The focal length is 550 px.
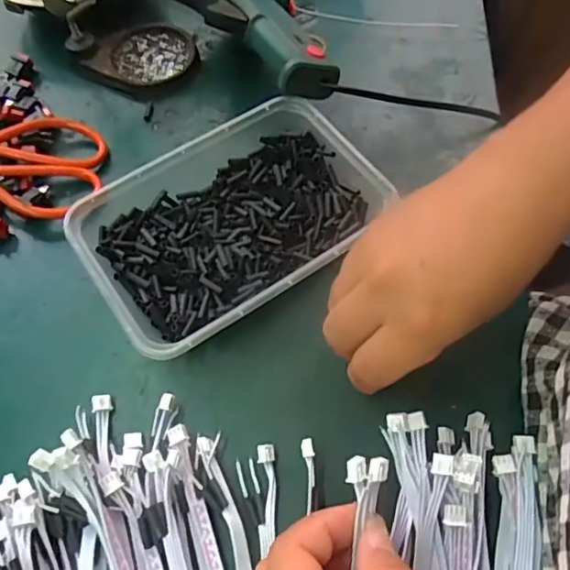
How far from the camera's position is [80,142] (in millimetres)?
388

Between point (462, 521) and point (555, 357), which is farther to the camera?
point (555, 357)

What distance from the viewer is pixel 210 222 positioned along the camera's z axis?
0.34 m

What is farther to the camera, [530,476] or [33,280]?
[33,280]

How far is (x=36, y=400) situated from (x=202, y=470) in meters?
0.10

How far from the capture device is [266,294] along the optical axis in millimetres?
285

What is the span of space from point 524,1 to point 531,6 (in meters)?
0.01

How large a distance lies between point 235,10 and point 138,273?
188 mm

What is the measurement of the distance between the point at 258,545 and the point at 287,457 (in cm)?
4.3

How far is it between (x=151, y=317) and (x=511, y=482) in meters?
0.20

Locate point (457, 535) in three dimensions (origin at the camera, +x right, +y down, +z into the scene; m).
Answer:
(0.075, 0.109, 0.241)

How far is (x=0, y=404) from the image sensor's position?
29.9cm

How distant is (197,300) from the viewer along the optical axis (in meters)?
0.31

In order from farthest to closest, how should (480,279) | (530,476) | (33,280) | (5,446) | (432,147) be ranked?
(432,147) → (33,280) → (5,446) → (530,476) → (480,279)

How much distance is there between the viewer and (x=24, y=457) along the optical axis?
0.28 meters

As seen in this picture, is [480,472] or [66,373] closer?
[480,472]

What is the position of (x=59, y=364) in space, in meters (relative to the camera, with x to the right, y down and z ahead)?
(-0.127, 0.045, 0.311)

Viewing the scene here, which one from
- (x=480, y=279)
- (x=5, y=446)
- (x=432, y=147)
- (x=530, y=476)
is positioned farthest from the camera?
(x=432, y=147)

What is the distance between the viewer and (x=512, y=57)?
0.79m

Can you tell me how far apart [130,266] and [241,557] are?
0.16 meters

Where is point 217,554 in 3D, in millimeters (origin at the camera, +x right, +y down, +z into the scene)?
(-31, 125, 257)

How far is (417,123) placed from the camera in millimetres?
382

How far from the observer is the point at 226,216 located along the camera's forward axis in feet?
1.12
